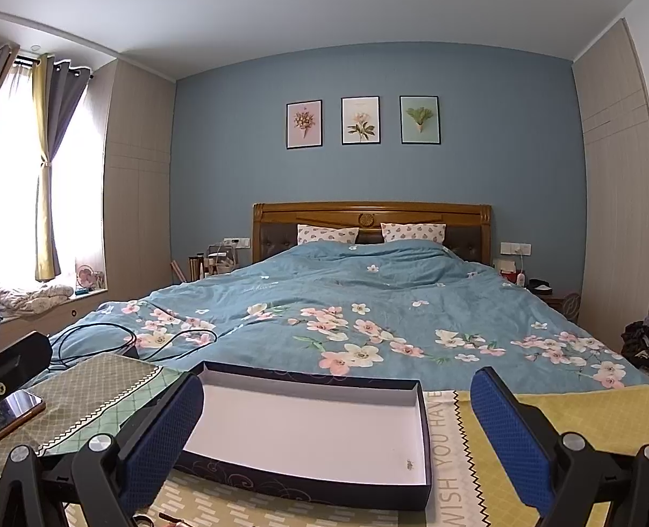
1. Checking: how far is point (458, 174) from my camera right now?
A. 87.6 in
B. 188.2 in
A
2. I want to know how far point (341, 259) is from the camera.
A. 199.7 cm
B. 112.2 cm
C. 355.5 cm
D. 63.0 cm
A
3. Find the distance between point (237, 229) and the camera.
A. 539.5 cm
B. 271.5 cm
B
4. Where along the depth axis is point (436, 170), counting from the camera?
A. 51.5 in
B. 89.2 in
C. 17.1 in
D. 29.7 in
B
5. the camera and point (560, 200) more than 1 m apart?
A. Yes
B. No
A
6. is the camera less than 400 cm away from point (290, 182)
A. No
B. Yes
B
